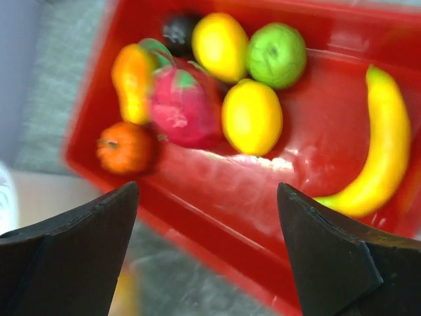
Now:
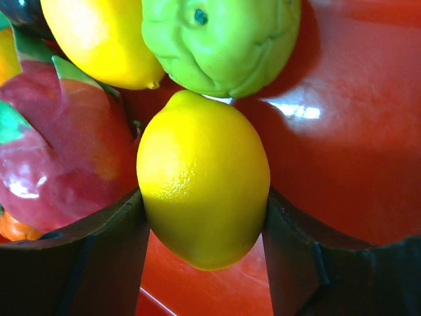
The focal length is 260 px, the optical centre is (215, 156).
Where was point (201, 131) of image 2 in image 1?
[265, 91]
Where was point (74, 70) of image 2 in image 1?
[202, 67]
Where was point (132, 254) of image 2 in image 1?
on the gripper
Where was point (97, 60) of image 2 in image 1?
[219, 64]
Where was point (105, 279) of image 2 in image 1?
on the gripper
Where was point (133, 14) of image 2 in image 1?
[239, 49]
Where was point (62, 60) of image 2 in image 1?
[196, 63]
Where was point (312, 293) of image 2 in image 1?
on the gripper
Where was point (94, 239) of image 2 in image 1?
on the gripper
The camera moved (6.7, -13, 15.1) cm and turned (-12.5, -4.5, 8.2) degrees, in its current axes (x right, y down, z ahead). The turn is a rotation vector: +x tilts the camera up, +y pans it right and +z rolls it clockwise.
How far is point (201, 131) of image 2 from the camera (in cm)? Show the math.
Match in image 1: (265, 91)
Lens distortion: small
Corrected for the turn = (265, 91) rotated by (12.5, 4.5, -8.2) degrees = (277, 15)
Parallax in y = 15 − 131 = -116 px
Pixels from centre = 15 − 156 = -141 px
Depth = (focal length × move down − pixels from centre × move ahead) / parallax = (260 × (-13) − (-141) × 15.1) / (-116) = (-3380 − (-2129.1)) / (-116) = -1250.9 / (-116) = 10.8 cm
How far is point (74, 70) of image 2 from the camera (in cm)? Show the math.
Match in image 1: (202, 67)
Lens distortion: small
Corrected for the turn = (202, 67) rotated by (12.5, 4.5, -8.2) degrees = (204, 0)
Parallax in x = 204 − 74 = 130 px
Pixels from centre = 204 − 215 = -11 px
Depth = (focal length × move right − pixels from centre × move ahead) / parallax = (260 × 6.7 − (-11) × 15.1) / 130 = (1742 − (-166.1)) / 130 = 1908.1 / 130 = 14.7 cm
